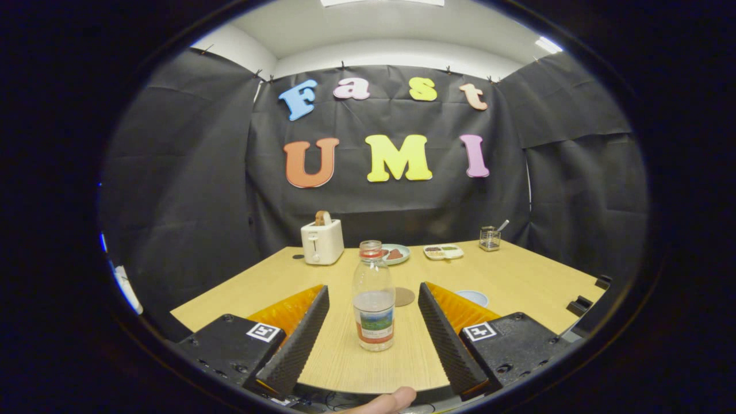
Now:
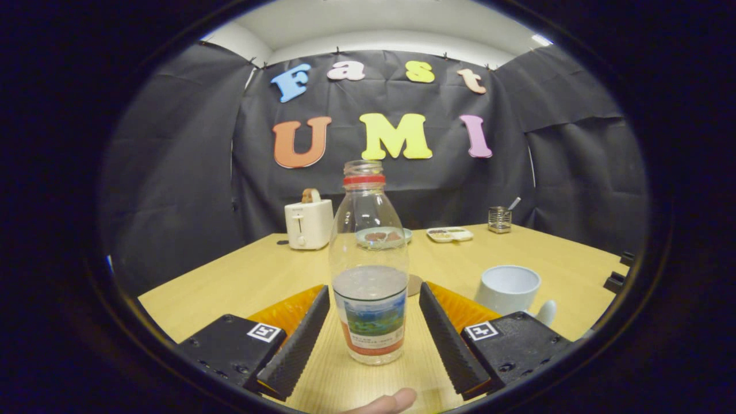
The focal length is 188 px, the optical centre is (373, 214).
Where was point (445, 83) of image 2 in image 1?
[447, 101]
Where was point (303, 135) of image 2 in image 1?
[312, 156]
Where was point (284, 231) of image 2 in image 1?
[298, 246]
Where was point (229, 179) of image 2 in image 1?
[243, 196]
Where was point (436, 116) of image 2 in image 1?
[437, 136]
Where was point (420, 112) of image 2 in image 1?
[422, 133]
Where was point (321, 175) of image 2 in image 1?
[330, 194]
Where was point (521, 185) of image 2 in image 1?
[516, 201]
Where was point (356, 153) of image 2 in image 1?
[362, 175]
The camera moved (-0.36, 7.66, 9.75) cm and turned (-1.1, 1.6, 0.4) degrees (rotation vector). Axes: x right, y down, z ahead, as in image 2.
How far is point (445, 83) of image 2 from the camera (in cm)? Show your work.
Match in image 1: (447, 101)
Lens distortion: too large to triangulate
Depth by eye ≈ 80.3 cm
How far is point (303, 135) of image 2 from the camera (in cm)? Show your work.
Match in image 1: (312, 156)
Lens distortion: too large to triangulate
Depth by eye ≈ 81.5 cm
